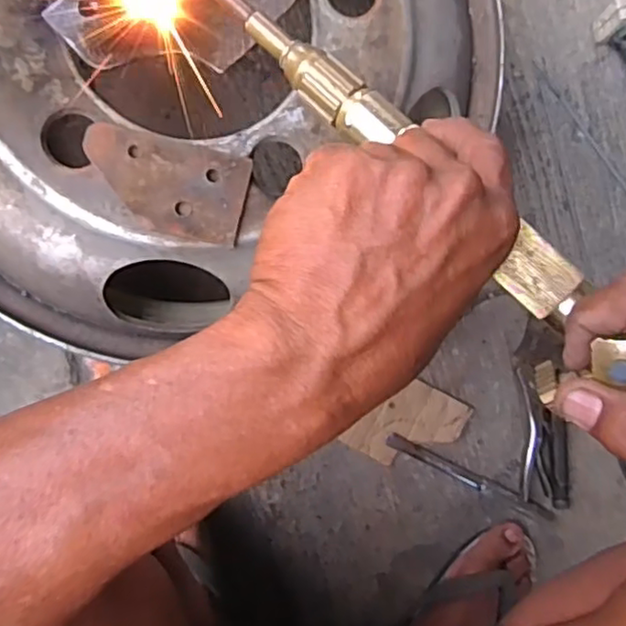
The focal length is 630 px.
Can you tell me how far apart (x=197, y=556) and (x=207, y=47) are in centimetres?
41.8

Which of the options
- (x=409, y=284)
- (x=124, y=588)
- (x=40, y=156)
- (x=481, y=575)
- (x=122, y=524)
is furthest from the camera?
(x=481, y=575)

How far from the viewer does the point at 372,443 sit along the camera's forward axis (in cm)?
64.9

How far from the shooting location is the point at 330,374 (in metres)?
0.208

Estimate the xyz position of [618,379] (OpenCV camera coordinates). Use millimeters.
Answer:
(117, 25, 243)

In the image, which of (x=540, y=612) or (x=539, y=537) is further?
(x=539, y=537)

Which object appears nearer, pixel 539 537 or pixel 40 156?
pixel 40 156

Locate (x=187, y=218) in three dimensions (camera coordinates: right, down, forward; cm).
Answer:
(-7.6, -5.8, 38.5)

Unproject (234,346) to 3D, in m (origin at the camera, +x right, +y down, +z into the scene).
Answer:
(-0.025, 0.011, 0.204)

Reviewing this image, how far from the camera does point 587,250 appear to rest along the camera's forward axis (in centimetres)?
68.1

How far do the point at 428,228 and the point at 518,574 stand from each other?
0.568m

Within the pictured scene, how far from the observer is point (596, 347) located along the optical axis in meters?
0.248

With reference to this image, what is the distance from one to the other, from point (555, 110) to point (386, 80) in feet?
1.065

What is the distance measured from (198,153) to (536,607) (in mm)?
397

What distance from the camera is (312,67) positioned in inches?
11.65

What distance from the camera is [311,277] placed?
21.0 centimetres

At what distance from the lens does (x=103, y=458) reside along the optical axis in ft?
0.637

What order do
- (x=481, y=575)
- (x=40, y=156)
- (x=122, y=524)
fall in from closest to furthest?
(x=122, y=524), (x=40, y=156), (x=481, y=575)

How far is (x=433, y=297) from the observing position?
217 millimetres

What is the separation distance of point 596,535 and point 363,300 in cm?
61.3

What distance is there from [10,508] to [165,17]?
0.987 ft

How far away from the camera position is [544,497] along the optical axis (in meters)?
0.681

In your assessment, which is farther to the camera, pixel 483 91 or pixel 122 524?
pixel 483 91
